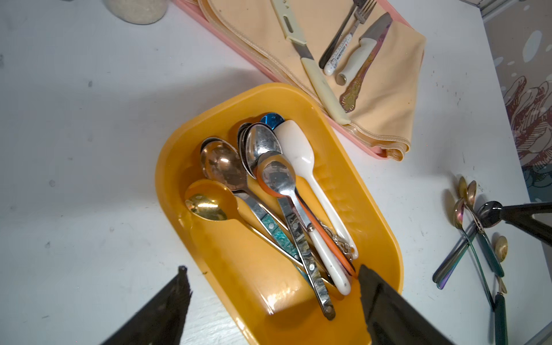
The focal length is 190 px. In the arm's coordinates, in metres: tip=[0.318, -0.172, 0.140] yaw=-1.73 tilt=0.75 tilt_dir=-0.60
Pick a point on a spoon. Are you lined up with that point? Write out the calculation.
Spoon: pixel (294, 141)
Going straight down, the gripper lands at: (232, 241)
Gap right in the picture ≈ 0.061 m
Gap up in the picture ≈ 0.103 m
Picture right, in the arm's axes = (cos(yaw), sin(yaw)) = (cos(-1.73), sin(-1.73)) = (-0.159, -0.987)
Picture up, in the arm's axes = (-sin(yaw), cos(yaw)) = (0.987, -0.159)
Move = gap right × picture right + gap up × picture up = 0.061 × (-0.159, -0.987) + 0.103 × (0.987, -0.159) = (0.092, -0.077) m
New position = tip + move = (0.318, -0.172) + (0.092, -0.077) = (0.410, -0.249) m
Length of the move = √(0.092² + (-0.077)²) = 0.120 m
Lined up (within 0.02 m)? 0.120 ≥ 0.02, so no
